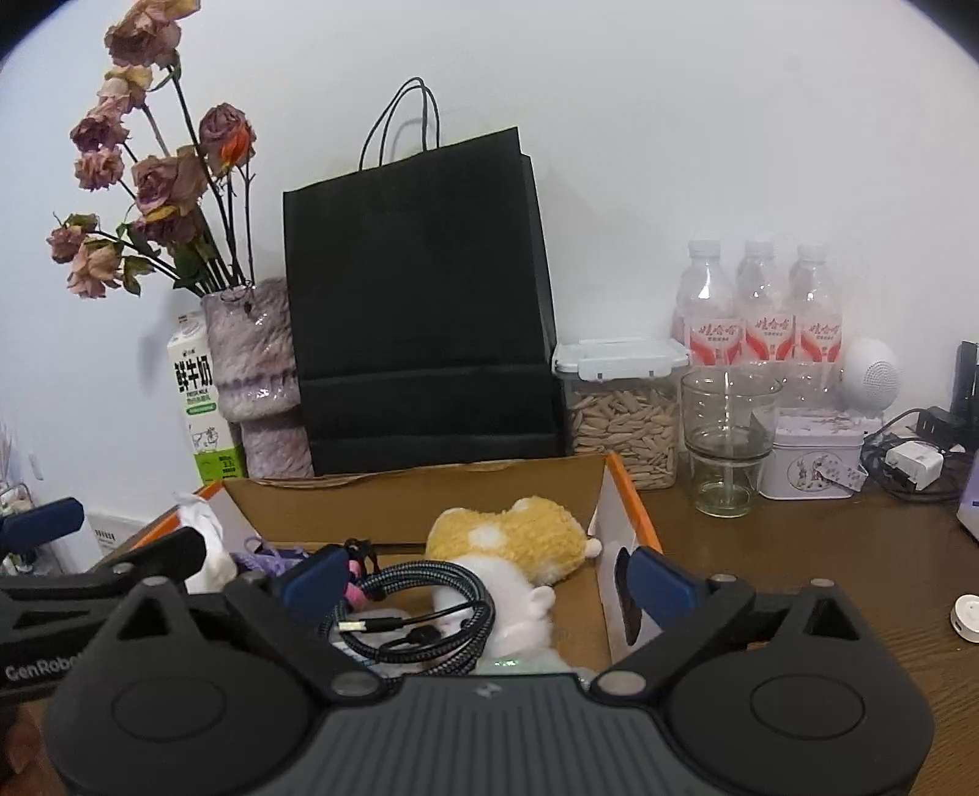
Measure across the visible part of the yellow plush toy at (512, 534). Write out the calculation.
Actual size ≈ 10.5 cm
Opposite edges: (439, 516), (597, 556)
Size in pixels = √((597 - 439)² + (556 - 516)²) = 163 px
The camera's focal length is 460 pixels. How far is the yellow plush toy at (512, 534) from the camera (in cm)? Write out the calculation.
Distance = focal length × actual size / size in pixels = 460 × 10.5 / 163 = 29.6 cm
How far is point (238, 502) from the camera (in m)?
0.363
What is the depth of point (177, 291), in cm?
57.7
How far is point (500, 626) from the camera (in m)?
0.205
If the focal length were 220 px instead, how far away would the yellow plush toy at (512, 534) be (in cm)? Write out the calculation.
Distance = focal length × actual size / size in pixels = 220 × 10.5 / 163 = 14.2 cm
